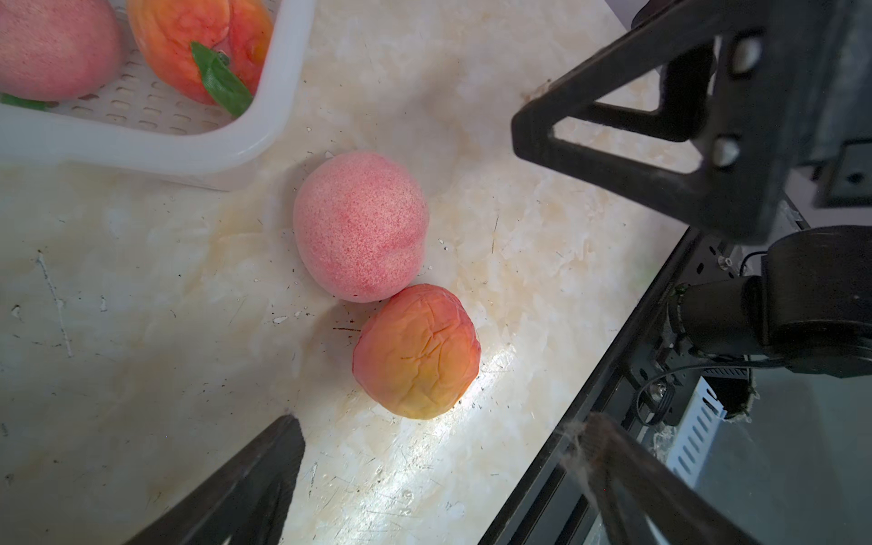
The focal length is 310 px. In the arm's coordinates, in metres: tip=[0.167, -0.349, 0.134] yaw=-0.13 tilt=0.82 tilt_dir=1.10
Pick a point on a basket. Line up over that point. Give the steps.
Basket: at (141, 151)
Spot straight below the gripper: (395, 406)
Error right in the image ~ -0.100 m
Error up in the image ~ 0.084 m
Image right, in the arm's axes = (cos(yaw), sin(yaw)) = (cos(-0.13), sin(-0.13)) = (0.992, -0.130)
Image up, in the arm's axes = (-sin(yaw), cos(yaw)) = (0.130, 0.992)
Move = error right * image right + error up * image up = -0.100 * (0.992, -0.130) + 0.084 * (0.130, 0.992) = (-0.088, 0.096) m
Target = tip + move = (0.167, -0.349) + (-0.088, 0.096) = (0.079, -0.253) m
Distance to move = sqrt((-0.088)**2 + 0.096**2) = 0.130 m
Already lined up (within 0.02 m)? 0.130 >= 0.02, so no
